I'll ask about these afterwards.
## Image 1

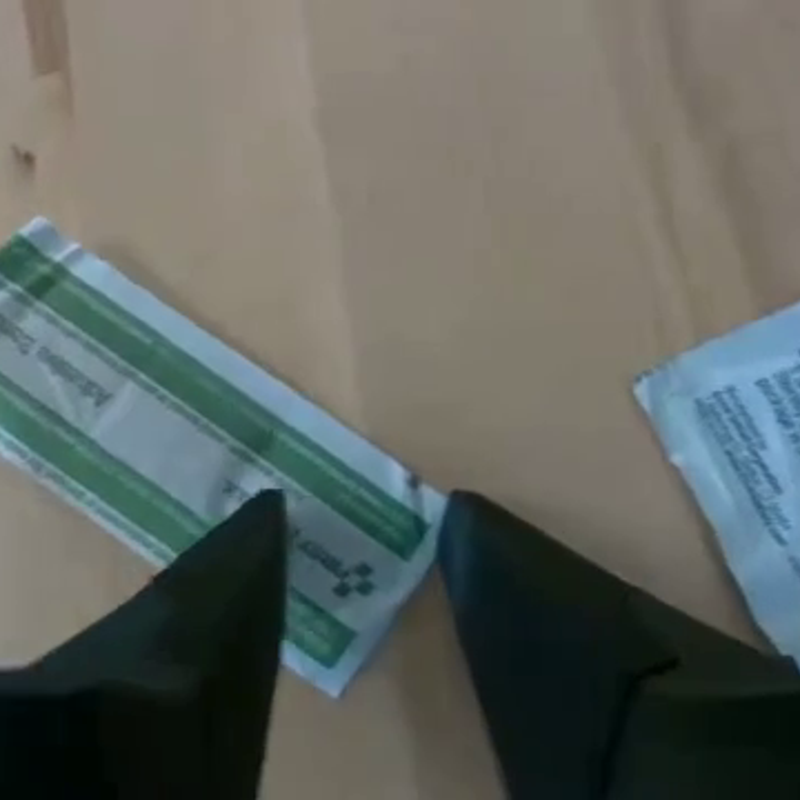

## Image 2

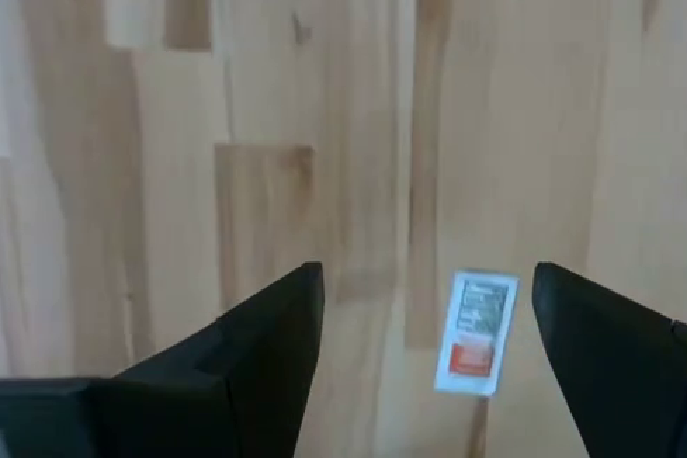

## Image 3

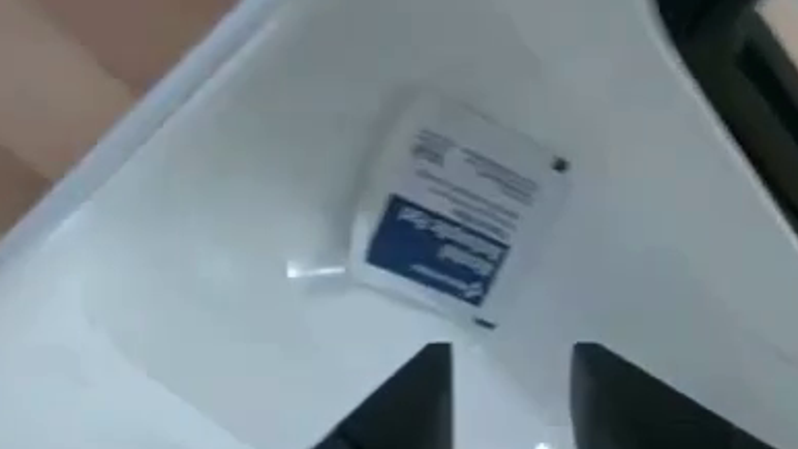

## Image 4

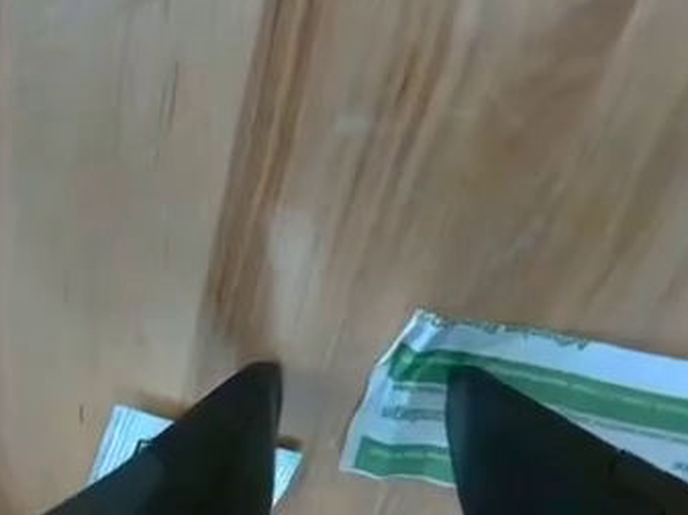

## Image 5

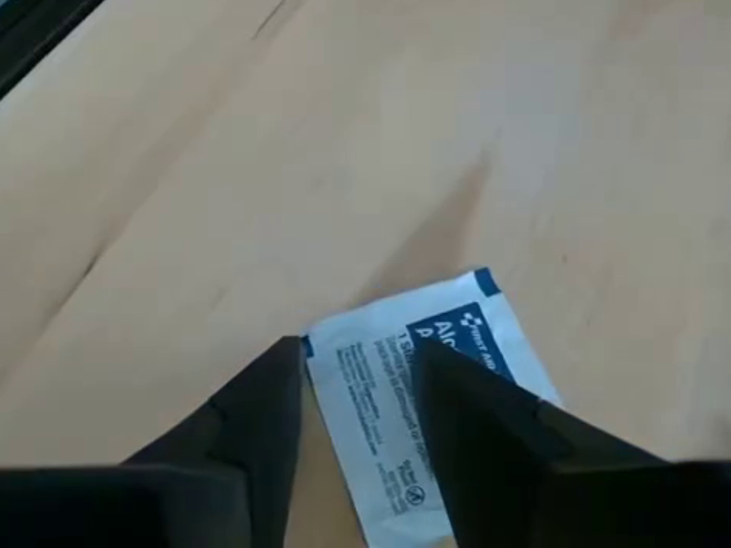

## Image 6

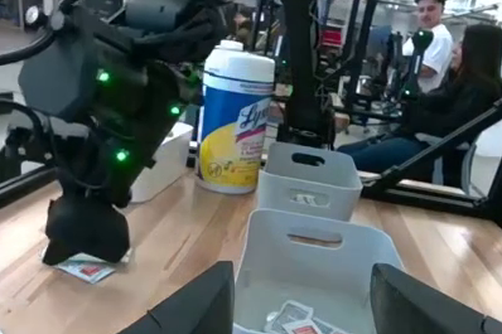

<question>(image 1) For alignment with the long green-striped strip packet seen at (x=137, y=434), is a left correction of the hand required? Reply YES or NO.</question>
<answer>YES</answer>
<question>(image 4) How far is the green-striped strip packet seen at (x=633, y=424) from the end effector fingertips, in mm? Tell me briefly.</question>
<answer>41mm, roughly.</answer>
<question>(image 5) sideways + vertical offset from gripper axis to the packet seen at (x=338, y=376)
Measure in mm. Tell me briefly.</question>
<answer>Translate 6mm left and 3mm down.</answer>
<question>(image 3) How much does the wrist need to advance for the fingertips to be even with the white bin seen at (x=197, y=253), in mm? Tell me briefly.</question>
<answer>Roughly 59mm.</answer>
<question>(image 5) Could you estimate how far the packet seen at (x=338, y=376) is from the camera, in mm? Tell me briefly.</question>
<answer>106mm.</answer>
